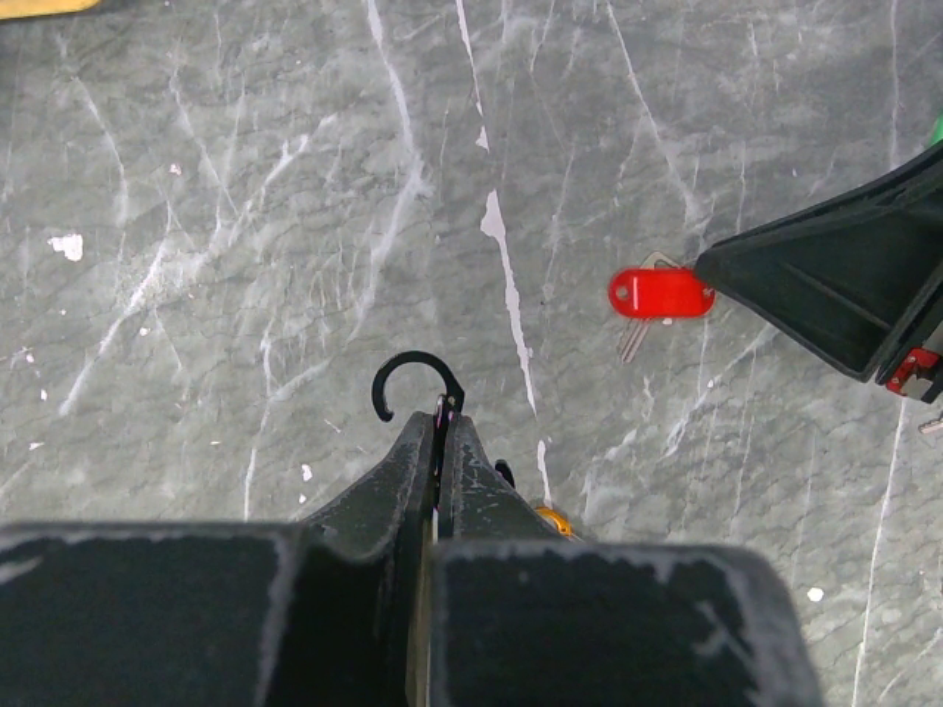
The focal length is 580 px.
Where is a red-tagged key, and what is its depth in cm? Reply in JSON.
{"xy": [666, 290], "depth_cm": 25.9}
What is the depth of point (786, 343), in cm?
27.1
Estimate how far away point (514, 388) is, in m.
0.255
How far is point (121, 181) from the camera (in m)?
0.241
